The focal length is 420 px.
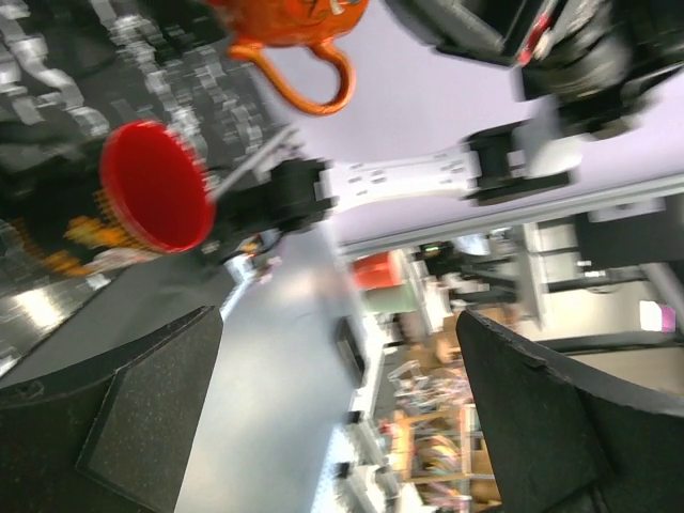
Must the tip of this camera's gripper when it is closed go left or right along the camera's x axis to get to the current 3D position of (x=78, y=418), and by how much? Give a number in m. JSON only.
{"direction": "left", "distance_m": 0.043}

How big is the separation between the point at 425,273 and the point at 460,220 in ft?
2.337

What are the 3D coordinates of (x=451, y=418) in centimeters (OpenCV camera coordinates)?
(95.2, 139.2, 365.4)

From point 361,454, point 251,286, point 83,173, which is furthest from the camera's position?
point 361,454

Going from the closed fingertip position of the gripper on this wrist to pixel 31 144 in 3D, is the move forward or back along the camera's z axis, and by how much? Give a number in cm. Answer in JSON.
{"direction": "forward", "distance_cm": 10.3}

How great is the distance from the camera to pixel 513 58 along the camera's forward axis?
0.562 feet

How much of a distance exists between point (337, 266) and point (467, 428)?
3.209 m

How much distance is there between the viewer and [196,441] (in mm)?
445

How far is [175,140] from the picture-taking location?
347mm

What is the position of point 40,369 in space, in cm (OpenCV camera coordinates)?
(-23.4, 8.4, 31.8)

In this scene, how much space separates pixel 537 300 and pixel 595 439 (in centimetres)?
112.4

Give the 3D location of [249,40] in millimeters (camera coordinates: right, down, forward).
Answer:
(-36, -83, 156)

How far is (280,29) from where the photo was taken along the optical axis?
0.152 metres

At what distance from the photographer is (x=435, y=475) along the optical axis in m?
3.230

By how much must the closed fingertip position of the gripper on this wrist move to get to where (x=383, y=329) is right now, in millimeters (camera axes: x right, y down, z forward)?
(105, 161, 938)

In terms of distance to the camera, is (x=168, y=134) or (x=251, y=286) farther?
(x=251, y=286)

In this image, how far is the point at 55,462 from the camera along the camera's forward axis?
6.4cm

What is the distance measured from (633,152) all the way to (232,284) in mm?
696

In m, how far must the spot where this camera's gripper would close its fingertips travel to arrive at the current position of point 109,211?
0.214

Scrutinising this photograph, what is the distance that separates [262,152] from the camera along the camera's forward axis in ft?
2.284

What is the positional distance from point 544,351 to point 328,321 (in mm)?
716

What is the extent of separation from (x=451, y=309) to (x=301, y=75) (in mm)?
1041

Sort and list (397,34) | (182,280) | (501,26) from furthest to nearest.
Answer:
1. (397,34)
2. (182,280)
3. (501,26)

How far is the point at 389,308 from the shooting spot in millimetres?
992

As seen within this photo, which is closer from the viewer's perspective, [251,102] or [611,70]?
[611,70]

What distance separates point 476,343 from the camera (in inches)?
5.06

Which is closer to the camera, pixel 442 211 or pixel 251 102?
pixel 251 102
